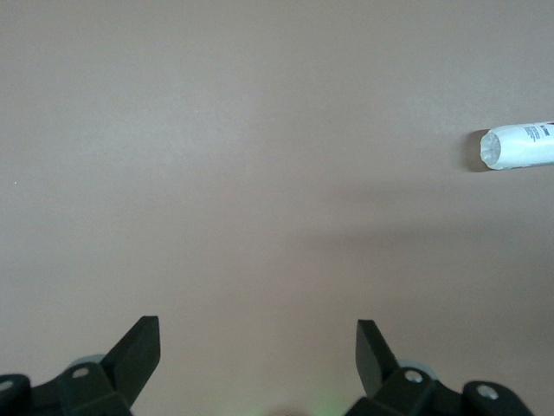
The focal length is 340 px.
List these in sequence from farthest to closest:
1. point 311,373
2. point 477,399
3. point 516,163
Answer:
1. point 311,373
2. point 516,163
3. point 477,399

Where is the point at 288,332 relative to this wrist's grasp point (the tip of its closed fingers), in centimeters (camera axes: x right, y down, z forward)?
(2.9, 18.3, 51.6)

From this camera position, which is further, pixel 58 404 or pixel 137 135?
pixel 137 135

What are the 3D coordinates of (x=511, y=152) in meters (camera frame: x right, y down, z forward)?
(0.387, -0.100, 0.556)

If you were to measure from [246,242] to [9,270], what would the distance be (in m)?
0.47

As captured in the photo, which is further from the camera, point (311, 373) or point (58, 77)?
point (311, 373)

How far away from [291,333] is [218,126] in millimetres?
431

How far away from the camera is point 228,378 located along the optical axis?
2.289ft

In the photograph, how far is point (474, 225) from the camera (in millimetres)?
644

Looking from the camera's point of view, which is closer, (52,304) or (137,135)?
(137,135)

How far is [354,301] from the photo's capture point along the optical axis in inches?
26.34

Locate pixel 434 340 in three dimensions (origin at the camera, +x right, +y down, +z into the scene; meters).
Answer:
(0.318, 0.262, 0.681)

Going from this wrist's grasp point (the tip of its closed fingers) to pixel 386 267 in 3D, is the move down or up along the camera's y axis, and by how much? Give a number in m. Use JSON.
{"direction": "down", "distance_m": 0.047}

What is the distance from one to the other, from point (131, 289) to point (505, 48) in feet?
2.73

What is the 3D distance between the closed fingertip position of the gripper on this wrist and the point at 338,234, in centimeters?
49.9

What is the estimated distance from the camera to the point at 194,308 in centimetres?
67.3

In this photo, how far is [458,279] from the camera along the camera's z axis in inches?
26.02

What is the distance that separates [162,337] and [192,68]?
0.53m

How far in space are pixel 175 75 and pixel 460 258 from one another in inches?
25.23

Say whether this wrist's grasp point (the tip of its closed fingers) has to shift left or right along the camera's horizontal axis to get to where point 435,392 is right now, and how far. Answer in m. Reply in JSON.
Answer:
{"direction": "right", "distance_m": 0.057}

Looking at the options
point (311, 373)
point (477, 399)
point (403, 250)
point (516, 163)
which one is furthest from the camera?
point (311, 373)

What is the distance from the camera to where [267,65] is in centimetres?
59.7

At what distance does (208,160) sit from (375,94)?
32.8cm

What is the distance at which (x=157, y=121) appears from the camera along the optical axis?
0.61 m

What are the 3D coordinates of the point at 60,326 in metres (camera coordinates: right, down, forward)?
(-0.447, 0.233, 0.677)

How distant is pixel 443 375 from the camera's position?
693 mm

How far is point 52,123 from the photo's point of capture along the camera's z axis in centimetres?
61.1
